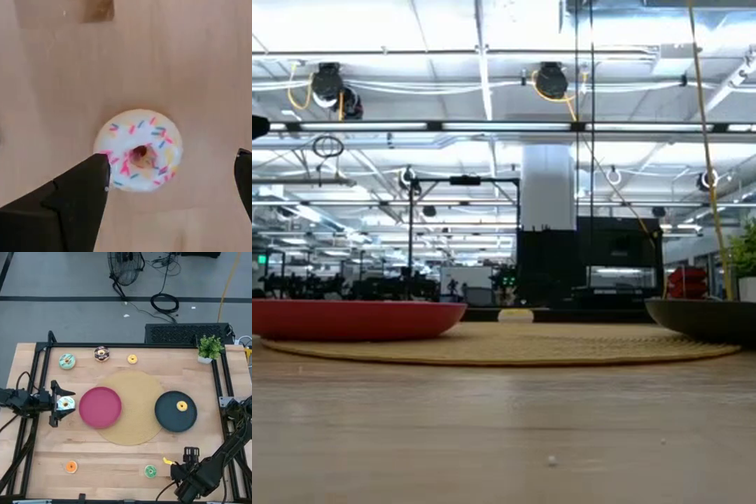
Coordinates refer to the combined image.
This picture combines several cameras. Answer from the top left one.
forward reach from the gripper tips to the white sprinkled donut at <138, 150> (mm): 20
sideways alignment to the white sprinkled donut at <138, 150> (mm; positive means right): -16
